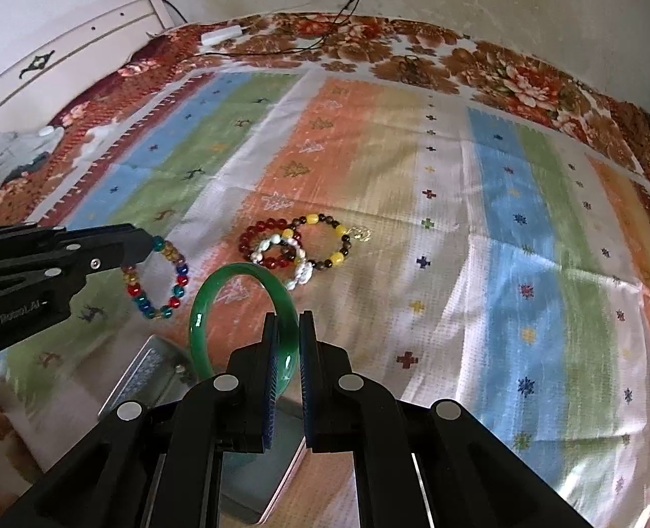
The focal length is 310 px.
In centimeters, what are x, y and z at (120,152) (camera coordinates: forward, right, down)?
(46.6, -38.2, -20.9)

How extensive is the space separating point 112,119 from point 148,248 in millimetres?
652

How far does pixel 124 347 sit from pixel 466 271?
380mm

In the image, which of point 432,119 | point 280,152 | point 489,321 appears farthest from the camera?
point 432,119

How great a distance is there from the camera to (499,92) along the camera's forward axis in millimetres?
627

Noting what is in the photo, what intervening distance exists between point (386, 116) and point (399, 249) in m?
0.309

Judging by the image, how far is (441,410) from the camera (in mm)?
69

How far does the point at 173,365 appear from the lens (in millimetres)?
247

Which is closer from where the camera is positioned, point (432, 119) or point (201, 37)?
point (432, 119)

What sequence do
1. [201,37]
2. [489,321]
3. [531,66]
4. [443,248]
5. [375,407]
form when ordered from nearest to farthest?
[375,407] < [489,321] < [443,248] < [531,66] < [201,37]

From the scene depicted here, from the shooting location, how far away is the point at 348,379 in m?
0.083

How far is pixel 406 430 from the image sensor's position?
6.9 cm

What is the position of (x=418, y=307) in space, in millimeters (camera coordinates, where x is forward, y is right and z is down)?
(307, 96, 44)

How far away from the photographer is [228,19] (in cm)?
85.5

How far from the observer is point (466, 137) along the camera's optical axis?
494 millimetres

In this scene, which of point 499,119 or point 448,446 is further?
point 499,119

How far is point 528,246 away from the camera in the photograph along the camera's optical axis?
35.0cm

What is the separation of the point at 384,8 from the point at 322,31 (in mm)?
223

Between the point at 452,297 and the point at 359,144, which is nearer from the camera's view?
the point at 452,297

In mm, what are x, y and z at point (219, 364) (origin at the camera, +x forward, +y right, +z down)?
(267, -96, 94)

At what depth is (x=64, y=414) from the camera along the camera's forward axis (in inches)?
8.03

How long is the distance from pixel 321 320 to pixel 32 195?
60.3 centimetres

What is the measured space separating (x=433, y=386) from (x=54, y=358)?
0.399m
